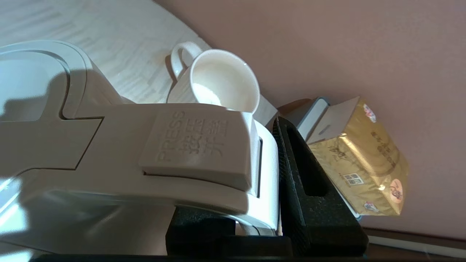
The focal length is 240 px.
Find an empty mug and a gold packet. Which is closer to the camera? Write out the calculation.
Empty mug: pixel (218, 83), depth: about 31.8 cm
Gold packet: pixel (364, 159), depth: about 28.3 cm
Comparison: 28.3 < 31.8
Answer: gold packet
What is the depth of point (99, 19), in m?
0.306
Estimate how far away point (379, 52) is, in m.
0.293
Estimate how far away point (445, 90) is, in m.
0.299
